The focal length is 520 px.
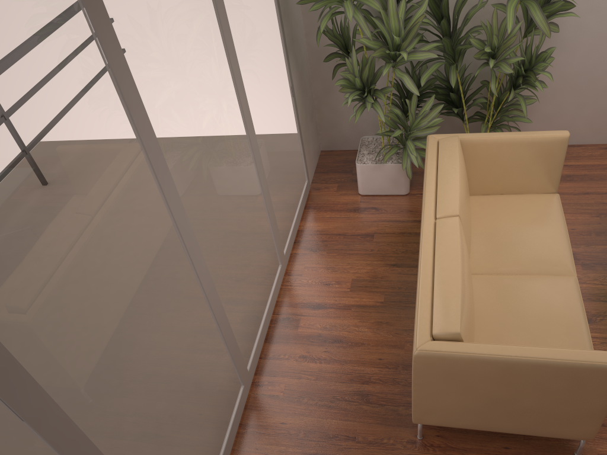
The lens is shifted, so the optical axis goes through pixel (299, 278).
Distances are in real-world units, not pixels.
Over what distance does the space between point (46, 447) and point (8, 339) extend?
36 cm

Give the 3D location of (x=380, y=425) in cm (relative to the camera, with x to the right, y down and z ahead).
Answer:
(45, 83, 293)

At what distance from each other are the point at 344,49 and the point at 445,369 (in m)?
2.52

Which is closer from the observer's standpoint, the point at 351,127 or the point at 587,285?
the point at 587,285

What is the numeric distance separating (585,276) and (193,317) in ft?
8.48

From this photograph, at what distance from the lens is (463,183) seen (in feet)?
9.97

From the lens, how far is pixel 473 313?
105 inches

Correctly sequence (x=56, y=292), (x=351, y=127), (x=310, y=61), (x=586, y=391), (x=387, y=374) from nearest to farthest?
(x=56, y=292)
(x=586, y=391)
(x=387, y=374)
(x=310, y=61)
(x=351, y=127)

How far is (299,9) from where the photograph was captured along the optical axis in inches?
159

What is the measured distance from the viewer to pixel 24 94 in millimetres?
1389

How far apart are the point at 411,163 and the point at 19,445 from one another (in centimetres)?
371

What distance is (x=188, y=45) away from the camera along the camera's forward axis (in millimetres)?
2277

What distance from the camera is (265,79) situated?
3297mm

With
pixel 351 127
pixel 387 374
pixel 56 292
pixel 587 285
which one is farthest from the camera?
pixel 351 127

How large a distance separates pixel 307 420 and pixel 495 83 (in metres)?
2.43

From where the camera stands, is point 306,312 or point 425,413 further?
point 306,312

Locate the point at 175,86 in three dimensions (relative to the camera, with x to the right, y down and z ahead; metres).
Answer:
(-0.52, -0.80, 2.18)

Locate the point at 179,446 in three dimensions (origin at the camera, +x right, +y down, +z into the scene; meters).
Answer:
(-0.54, 0.75, 2.34)

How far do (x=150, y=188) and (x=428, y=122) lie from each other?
2.43 meters

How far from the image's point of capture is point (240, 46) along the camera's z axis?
288cm

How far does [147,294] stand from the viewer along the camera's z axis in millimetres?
2028

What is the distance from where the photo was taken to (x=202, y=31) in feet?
7.90

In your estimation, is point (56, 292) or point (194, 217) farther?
point (194, 217)
